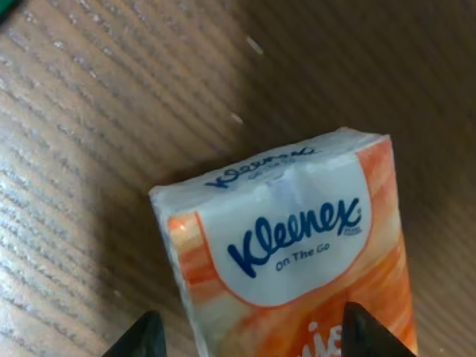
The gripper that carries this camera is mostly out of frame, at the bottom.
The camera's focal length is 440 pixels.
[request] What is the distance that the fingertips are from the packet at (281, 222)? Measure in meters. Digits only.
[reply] 0.030
